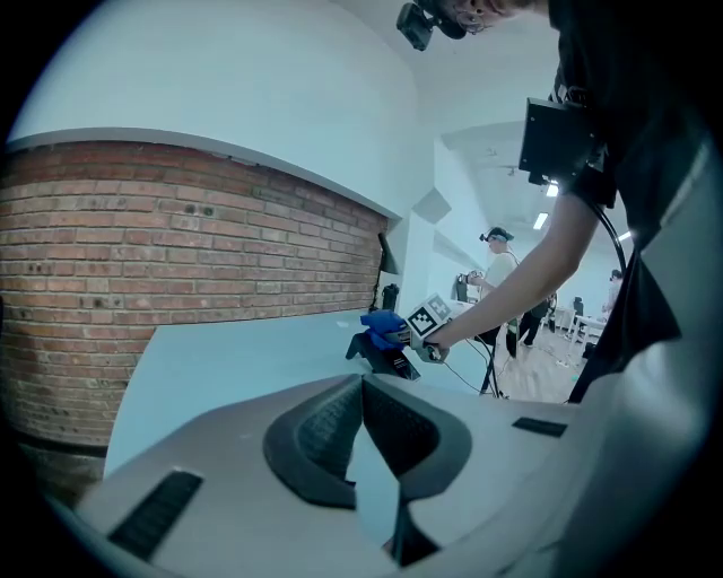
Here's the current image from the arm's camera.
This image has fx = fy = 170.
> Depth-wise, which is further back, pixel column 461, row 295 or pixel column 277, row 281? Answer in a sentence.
That's pixel column 461, row 295.
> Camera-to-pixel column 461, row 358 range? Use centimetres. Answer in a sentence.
It's about 62.4 cm away.
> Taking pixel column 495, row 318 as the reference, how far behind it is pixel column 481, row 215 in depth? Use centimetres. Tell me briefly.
267.5 cm.
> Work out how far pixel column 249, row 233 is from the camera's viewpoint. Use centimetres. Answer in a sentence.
The depth is 61.1 cm.
